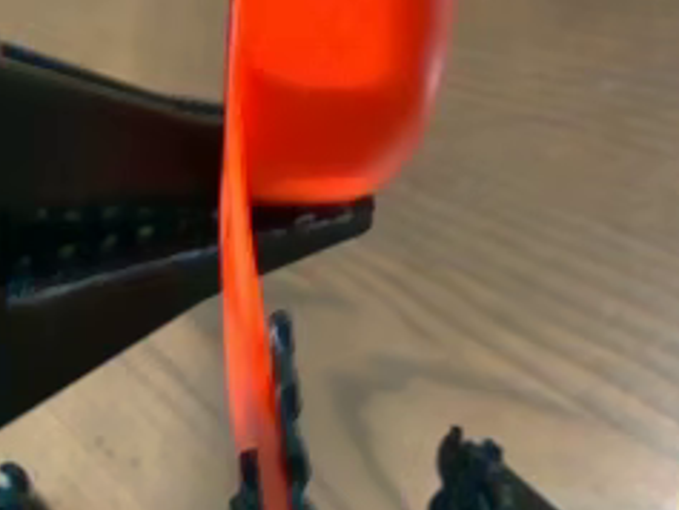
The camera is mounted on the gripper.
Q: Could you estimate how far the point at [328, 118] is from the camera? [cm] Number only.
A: 11.9
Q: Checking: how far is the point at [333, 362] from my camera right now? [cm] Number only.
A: 37.1
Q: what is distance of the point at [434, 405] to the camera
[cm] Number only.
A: 33.4
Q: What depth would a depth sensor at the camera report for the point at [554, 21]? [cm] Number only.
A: 30.8
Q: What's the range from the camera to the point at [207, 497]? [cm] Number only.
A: 42.4
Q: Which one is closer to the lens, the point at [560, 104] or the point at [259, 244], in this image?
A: point at [259, 244]
